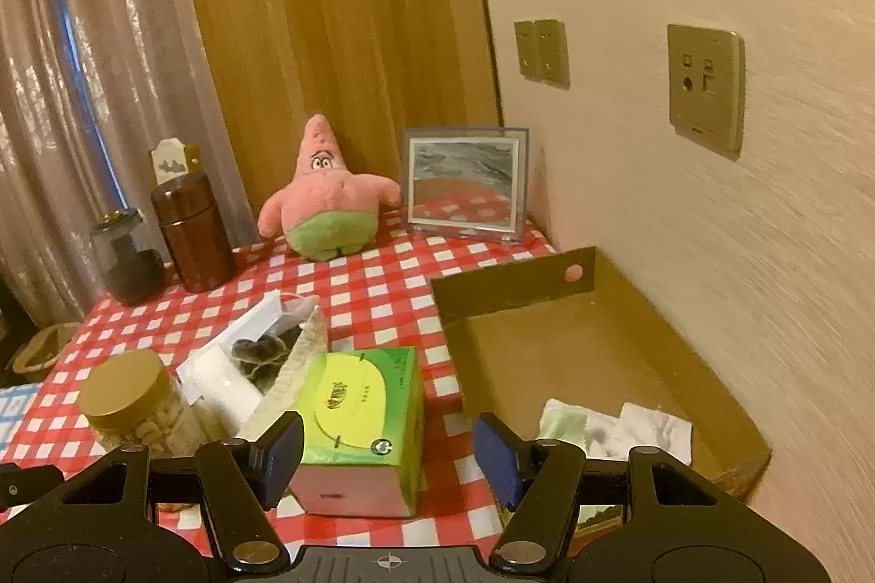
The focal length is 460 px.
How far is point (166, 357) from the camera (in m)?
0.61
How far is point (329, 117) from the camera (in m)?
0.77
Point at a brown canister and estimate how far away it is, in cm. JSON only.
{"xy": [193, 233], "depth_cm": 71.6}
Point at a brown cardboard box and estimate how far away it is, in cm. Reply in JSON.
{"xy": [511, 288], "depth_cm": 53.3}
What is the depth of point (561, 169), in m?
0.58
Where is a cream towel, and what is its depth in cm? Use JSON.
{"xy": [293, 373], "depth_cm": 43.2}
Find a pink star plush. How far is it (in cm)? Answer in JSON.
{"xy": [326, 197], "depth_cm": 69.6}
